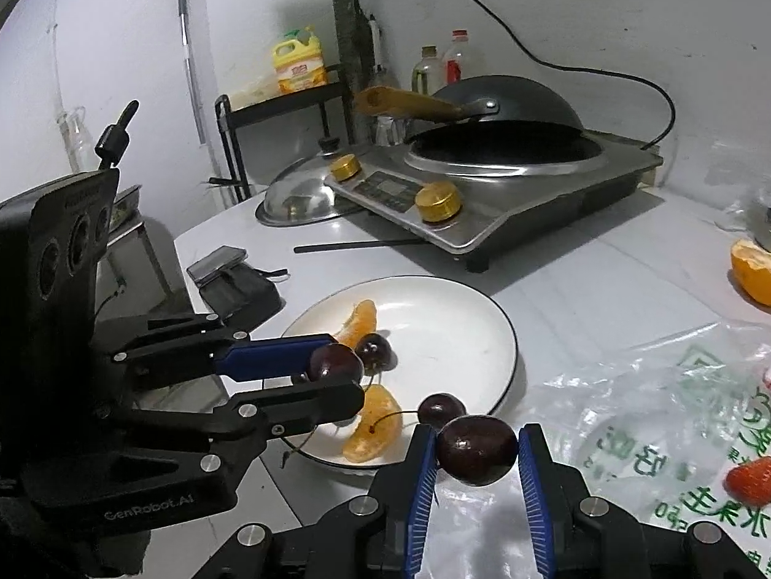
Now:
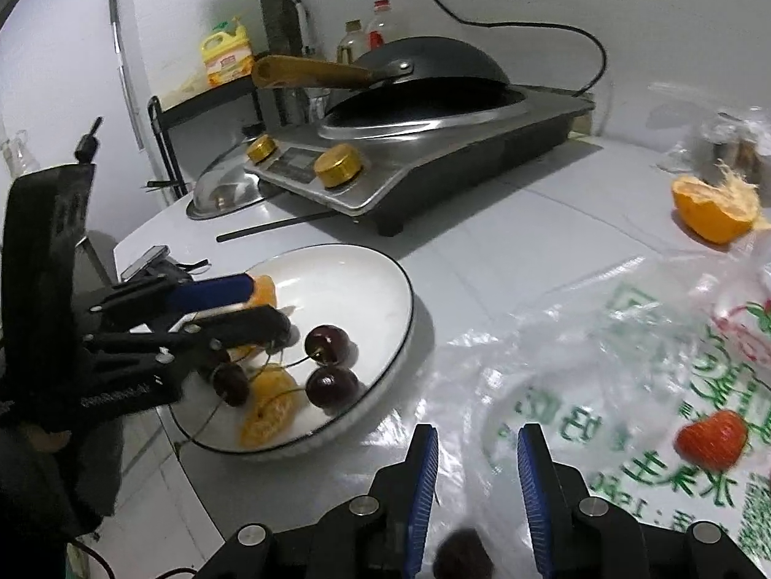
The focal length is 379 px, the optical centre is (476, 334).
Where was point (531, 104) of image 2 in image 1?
[607, 157]
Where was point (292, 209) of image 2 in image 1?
[373, 231]
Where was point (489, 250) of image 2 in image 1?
[570, 297]
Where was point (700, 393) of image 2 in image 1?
[746, 441]
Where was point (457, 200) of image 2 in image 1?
[537, 244]
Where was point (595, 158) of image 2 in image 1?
[659, 211]
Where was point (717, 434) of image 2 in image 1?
[759, 476]
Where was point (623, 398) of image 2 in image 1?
[684, 441]
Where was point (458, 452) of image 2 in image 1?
hidden
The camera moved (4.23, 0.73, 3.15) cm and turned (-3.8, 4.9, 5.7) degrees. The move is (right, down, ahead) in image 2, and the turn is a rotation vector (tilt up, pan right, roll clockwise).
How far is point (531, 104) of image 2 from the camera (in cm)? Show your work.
Match in image 1: (607, 157)
Lens distortion: too large to triangulate
Estimated depth ≈ 39.1 cm
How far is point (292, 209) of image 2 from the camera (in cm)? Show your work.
Match in image 1: (373, 231)
Lens distortion: too large to triangulate
Estimated depth ≈ 42.7 cm
